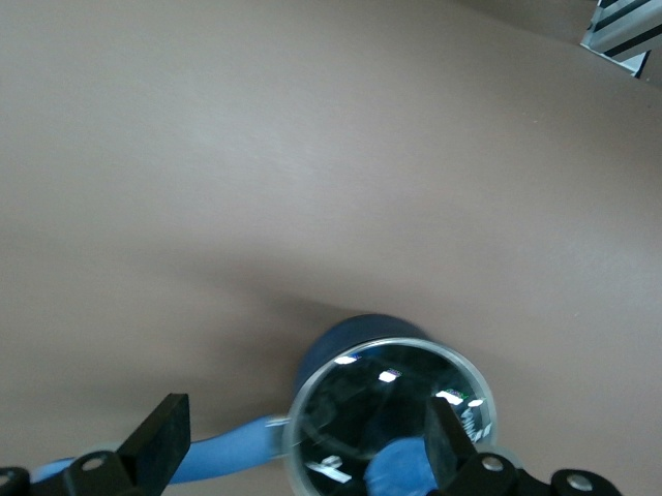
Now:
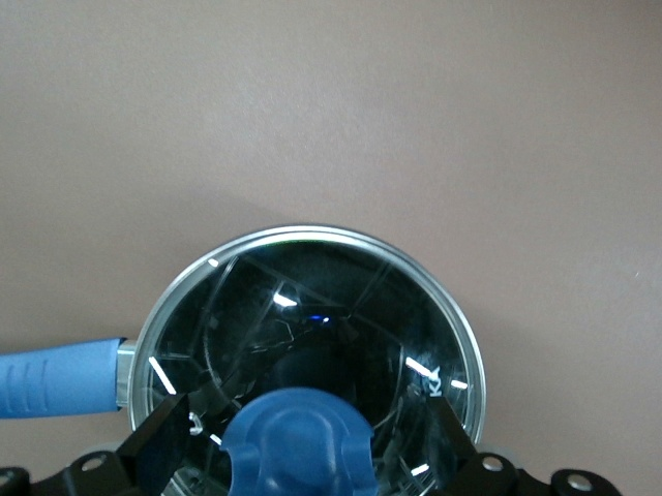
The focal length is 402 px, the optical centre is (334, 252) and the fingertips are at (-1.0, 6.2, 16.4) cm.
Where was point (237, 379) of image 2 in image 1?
[347, 430]
